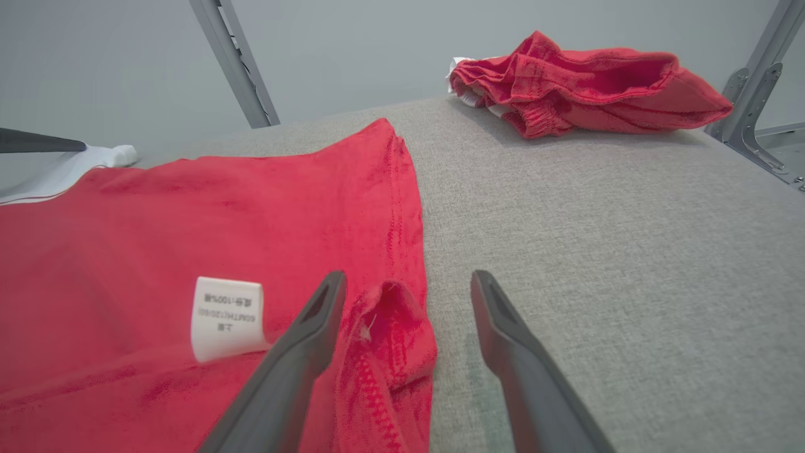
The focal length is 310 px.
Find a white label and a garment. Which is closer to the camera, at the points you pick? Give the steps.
White label: pixel (227, 335), depth ≈ 10.2 cm
Garment: pixel (616, 90), depth ≈ 19.8 cm
Depths: 10.2 < 19.8
Closer: white label
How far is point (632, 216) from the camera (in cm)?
16.2
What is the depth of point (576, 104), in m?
0.201
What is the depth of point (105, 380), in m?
0.109
